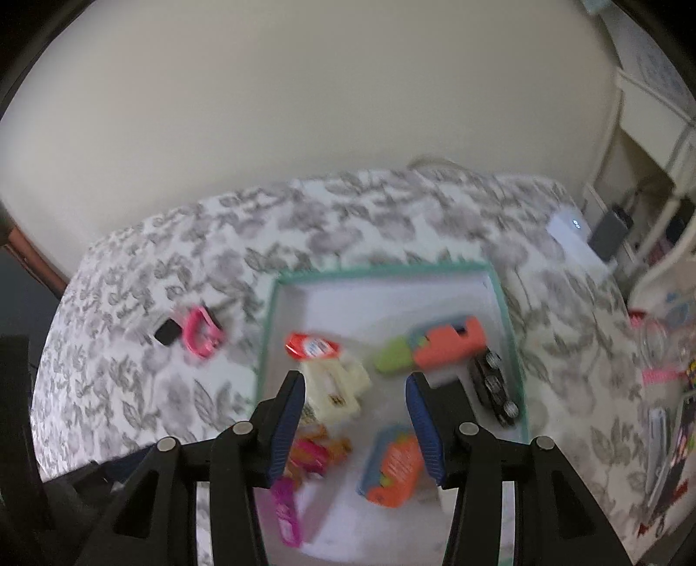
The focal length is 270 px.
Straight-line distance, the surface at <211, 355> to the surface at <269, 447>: 25.4 centimetres.
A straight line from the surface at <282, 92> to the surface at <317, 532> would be 56.6 centimetres long.
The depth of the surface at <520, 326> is 24.3 centimetres.
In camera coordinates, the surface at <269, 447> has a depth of 6.9 centimetres.
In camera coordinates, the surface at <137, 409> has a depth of 25.3 centimetres.
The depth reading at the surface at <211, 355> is 28.0 centimetres.
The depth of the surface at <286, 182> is 42.4 centimetres.
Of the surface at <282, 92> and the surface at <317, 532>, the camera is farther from the surface at <282, 92>.
